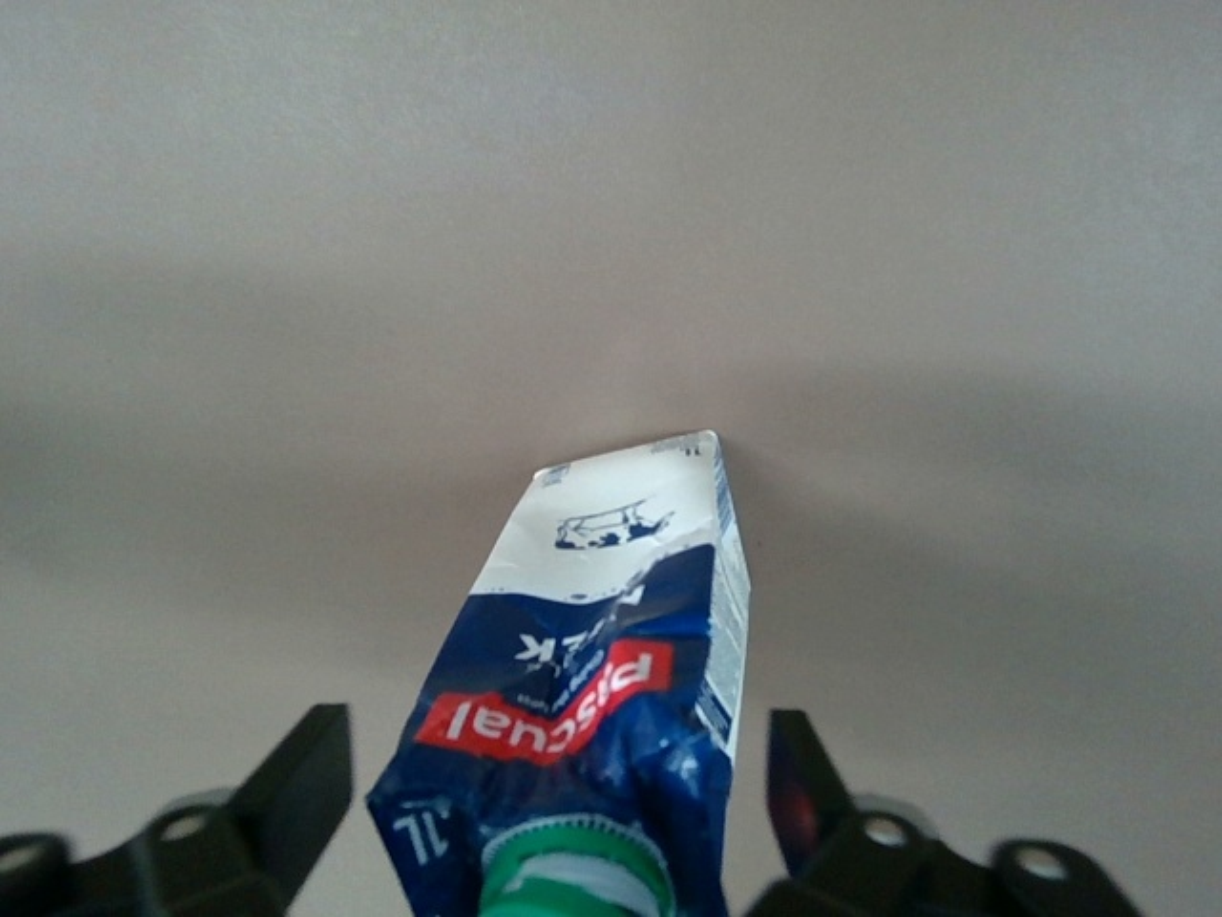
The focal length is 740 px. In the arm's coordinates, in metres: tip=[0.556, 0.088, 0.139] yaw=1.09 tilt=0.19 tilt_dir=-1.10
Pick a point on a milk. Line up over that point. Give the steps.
Milk: pixel (592, 669)
Where the gripper would land: (625, 512)
Gap right in the image: about 0.007 m (as if seen from straight overhead; perspective puts the point's pixel left of the landing spot)
Gap up in the image: about 0.018 m (as if seen from straight overhead; perspective puts the point's pixel below the landing spot)
Image right, in the arm's axes = (cos(yaw), sin(yaw)) = (cos(1.09), sin(1.09)) = (0.462, 0.887)
Image up, in the arm's axes = (-sin(yaw), cos(yaw)) = (-0.887, 0.462)
Move = gap right * image right + gap up * image up = 0.007 * (0.462, 0.887) + 0.018 * (-0.887, 0.462) = (-0.013, 0.015) m
New position = tip + move = (0.556, 0.088) + (-0.013, 0.015) = (0.543, 0.103) m
Distance to move = sqrt((-0.013)^2 + 0.015^2) = 0.01985 m
Lined up before the move (within 0.02 m)? 0.01985 < 0.02, so yes
